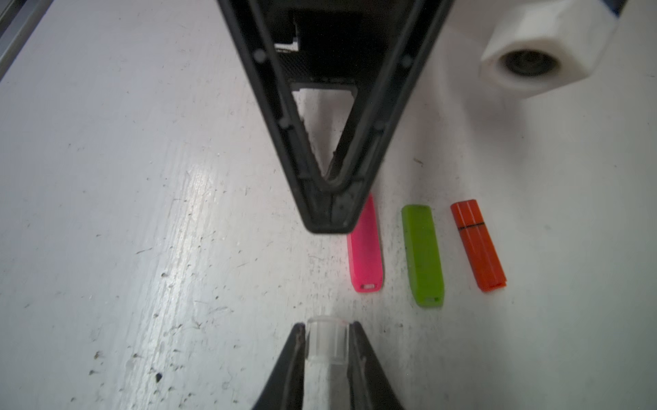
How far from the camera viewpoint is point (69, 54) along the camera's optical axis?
16.2cm

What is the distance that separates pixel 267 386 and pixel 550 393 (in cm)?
17.8

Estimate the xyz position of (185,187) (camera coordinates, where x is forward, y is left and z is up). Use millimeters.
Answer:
(145, 88, 9)

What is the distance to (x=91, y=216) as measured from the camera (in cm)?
13.3

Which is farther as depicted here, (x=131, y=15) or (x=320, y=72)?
(x=131, y=15)

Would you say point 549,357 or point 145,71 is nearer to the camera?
point 549,357

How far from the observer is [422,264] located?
0.463 ft

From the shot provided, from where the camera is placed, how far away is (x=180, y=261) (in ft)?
0.433

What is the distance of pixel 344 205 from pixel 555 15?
9.5cm

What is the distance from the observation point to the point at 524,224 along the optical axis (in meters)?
0.171

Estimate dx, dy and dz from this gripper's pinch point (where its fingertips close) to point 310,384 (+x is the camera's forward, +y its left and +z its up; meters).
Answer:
(0.027, 0.009, -0.039)

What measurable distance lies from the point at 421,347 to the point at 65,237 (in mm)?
210

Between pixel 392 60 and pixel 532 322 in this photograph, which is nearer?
pixel 392 60

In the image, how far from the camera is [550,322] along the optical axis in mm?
151

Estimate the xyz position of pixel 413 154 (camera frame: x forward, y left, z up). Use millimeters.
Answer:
(175, -66, 35)

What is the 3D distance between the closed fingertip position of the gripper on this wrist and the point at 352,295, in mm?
46

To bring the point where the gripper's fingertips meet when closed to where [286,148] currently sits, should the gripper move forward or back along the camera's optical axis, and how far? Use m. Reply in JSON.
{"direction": "back", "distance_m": 0.031}

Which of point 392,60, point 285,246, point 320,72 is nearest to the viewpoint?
point 392,60

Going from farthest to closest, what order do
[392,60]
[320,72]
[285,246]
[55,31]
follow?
[55,31]
[285,246]
[320,72]
[392,60]

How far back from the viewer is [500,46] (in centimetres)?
9.2

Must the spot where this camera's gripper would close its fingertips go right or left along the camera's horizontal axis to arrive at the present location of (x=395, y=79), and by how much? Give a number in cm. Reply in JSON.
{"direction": "right", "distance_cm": 1.7}

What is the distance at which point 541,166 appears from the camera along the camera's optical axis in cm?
18.9

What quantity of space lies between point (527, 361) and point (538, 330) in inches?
0.81

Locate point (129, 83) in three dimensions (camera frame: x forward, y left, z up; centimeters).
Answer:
(16.1, 13.8, 7.8)

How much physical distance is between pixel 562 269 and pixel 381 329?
0.141 m

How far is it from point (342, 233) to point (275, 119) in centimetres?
3.6

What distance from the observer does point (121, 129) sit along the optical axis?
0.151 meters
